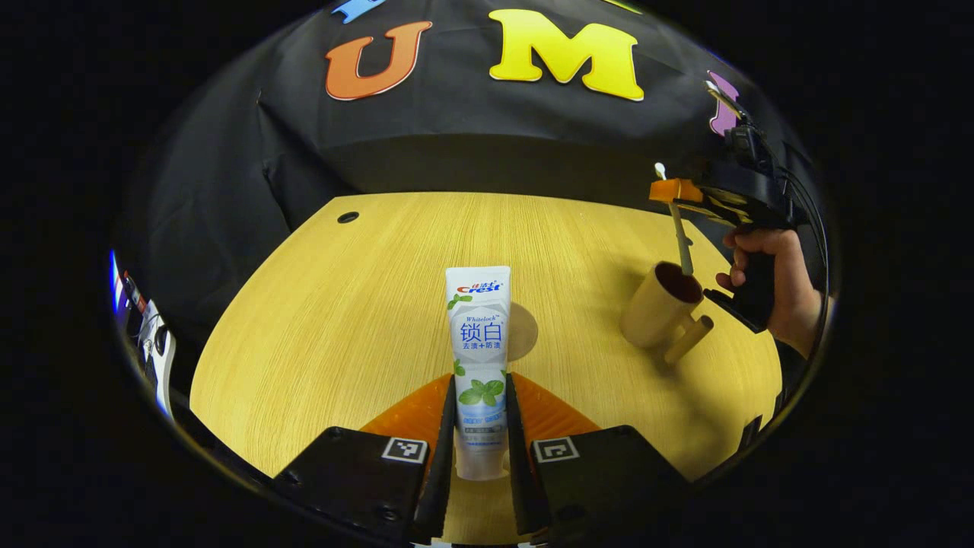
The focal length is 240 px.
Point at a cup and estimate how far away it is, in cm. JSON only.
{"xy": [658, 307], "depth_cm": 20.8}
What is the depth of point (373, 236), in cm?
41.1
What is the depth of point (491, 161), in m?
0.482
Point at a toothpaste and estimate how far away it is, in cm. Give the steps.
Location: (479, 343)
Edge pixels: (453, 373), (507, 373)
Size in pixels = 507 - 453 = 54 px
Actual size ~ 2.8 cm
Distance from the camera = focal length * actual size / size in pixels = 240 * 2.8 / 54 = 12.4 cm
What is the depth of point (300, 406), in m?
0.179
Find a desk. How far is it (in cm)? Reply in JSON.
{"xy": [335, 327], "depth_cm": 26.4}
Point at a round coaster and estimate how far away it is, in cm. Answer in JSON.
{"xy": [523, 332], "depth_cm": 27.2}
